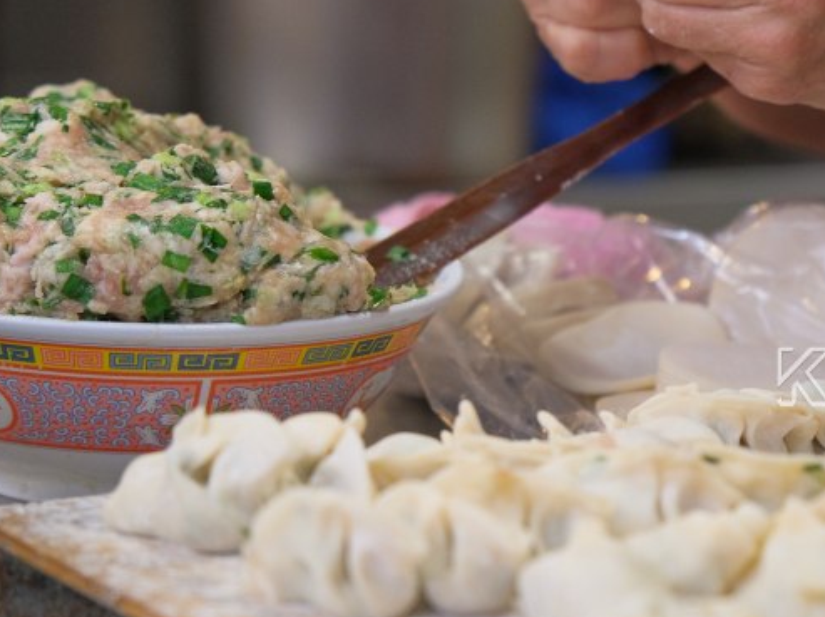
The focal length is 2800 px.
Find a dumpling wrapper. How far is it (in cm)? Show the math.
Location: (623, 345)
Opposite edges: (543, 372), (717, 316)
Span in the image = √((717 - 543)² + (372 - 316)²) = 183 px
Real span ≈ 7.5 cm
Distance = focal length × real span / span in the image = 2800 × 7.5 / 183 = 114.8 cm
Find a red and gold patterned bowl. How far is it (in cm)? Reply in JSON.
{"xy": [104, 377], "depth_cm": 95.7}
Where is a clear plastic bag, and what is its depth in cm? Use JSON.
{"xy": [807, 311], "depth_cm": 117.2}
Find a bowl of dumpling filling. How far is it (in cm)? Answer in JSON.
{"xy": [99, 288], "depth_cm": 94.4}
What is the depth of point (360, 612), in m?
0.830
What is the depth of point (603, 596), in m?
0.806
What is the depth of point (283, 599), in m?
0.839
